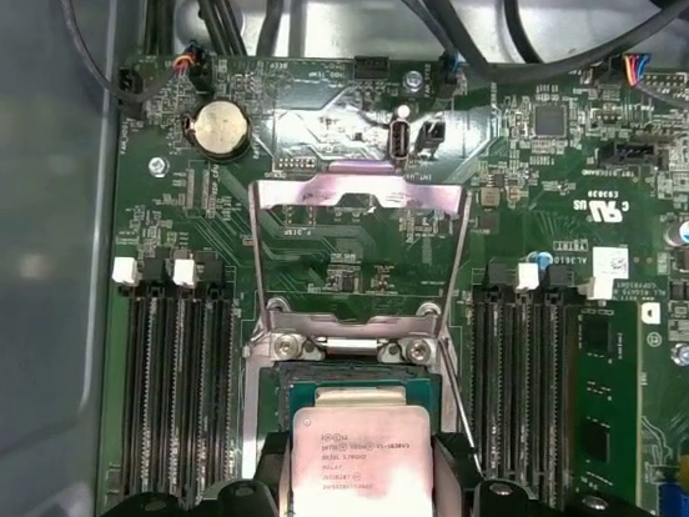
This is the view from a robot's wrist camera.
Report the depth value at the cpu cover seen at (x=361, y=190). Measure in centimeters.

Around 18.1 centimeters.

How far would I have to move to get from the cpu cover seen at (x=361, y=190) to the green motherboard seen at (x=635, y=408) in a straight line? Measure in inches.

Around 4.4 inches.

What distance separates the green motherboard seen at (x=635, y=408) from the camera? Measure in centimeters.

Around 14.5 centimeters.

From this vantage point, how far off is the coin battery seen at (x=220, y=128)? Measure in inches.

Around 7.1 inches.

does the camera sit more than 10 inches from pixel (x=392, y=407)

No.

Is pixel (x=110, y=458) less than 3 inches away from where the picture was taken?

No.

